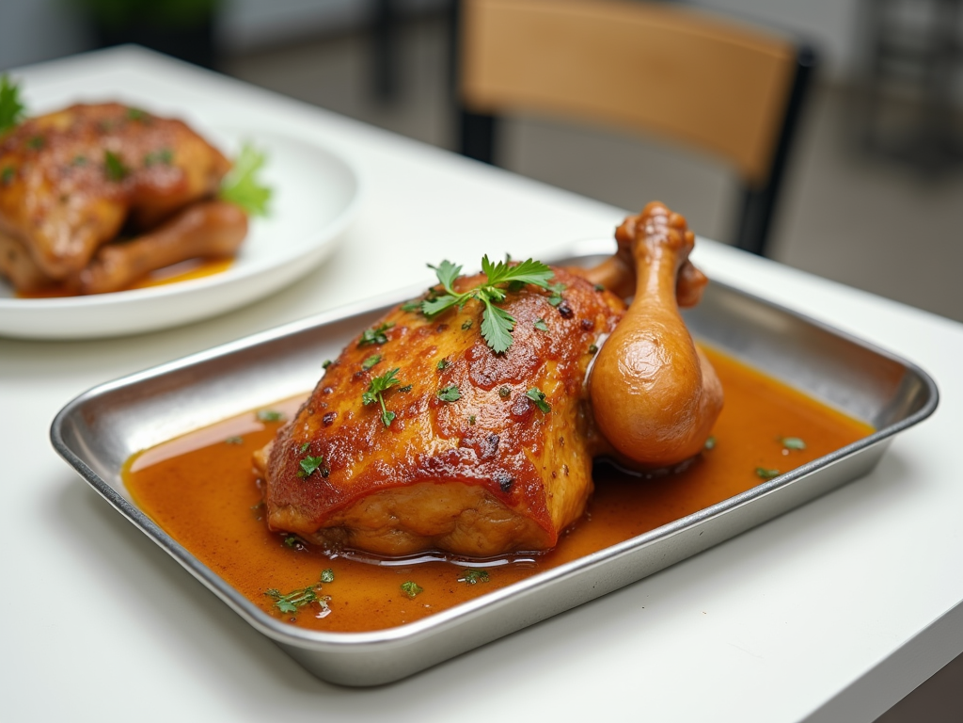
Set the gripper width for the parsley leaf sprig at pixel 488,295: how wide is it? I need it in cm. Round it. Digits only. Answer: 5
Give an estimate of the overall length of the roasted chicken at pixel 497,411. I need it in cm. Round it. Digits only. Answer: 17
